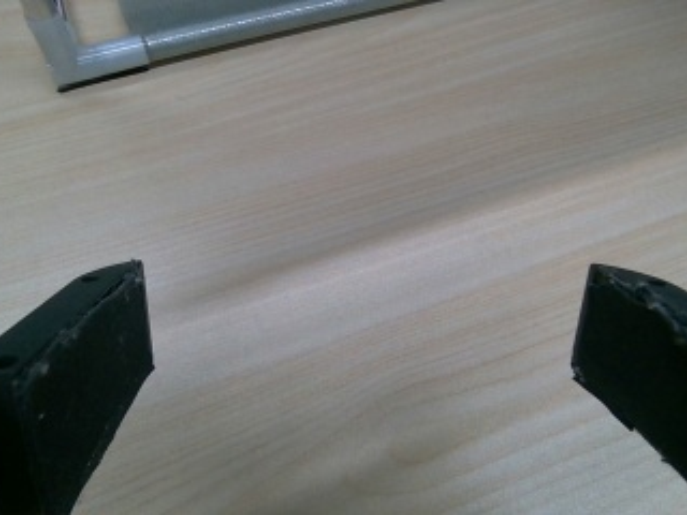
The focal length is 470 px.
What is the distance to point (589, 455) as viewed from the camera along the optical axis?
13.0 cm

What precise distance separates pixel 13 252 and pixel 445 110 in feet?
0.529

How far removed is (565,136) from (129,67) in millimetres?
172

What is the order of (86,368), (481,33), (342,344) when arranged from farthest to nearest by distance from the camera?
(481,33) > (342,344) > (86,368)

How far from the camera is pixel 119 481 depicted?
0.115 meters

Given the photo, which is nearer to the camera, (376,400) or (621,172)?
(376,400)

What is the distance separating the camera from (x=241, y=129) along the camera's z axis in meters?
0.172

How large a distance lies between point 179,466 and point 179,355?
30 mm

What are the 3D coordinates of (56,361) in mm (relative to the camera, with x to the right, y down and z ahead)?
(-40, 15, 63)

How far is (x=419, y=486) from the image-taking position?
0.400 feet

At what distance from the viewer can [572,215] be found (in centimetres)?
16.8

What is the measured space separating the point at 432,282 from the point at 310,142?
6.8cm

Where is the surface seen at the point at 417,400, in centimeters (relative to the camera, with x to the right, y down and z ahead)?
(2.1, 4.0, 13.2)

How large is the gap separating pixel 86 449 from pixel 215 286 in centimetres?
7.5

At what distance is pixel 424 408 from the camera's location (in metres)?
0.131

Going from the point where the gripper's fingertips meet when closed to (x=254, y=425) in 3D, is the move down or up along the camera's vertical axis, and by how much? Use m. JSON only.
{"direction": "down", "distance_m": 0.038}

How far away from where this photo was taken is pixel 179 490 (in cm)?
11.6

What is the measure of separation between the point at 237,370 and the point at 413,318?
55 mm

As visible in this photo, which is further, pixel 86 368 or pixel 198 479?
pixel 198 479

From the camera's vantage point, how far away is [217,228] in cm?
15.2

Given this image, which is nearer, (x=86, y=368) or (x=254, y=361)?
(x=86, y=368)

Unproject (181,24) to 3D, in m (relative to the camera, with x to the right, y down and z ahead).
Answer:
(-0.065, -0.094, 0.184)

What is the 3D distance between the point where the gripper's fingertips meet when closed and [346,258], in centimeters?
3.8

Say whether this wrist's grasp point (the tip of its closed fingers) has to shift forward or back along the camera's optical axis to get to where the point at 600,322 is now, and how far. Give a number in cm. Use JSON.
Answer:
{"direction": "back", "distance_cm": 2.7}

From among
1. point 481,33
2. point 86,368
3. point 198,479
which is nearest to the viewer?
point 86,368

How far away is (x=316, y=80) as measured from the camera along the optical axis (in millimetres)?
187

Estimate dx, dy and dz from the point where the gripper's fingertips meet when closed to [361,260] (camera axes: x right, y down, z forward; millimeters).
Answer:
(2, -7, 38)
